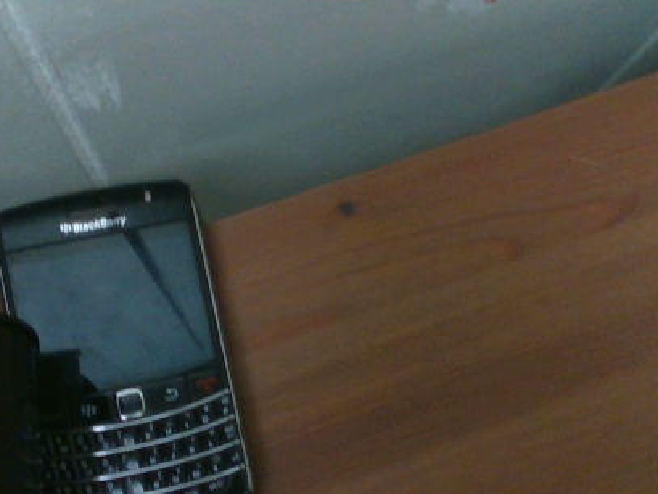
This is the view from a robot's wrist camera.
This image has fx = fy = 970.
If I'm looking through this camera, how far away is pixel 168,227 (inches)?
10.9 inches
I need the actual distance from pixel 644,235 to pixel 423,177, not the on-screen one. I need it in inches.
2.7 inches
What distance is there between pixel 279,449 and pixel 592,4 (inches)?
7.0 inches
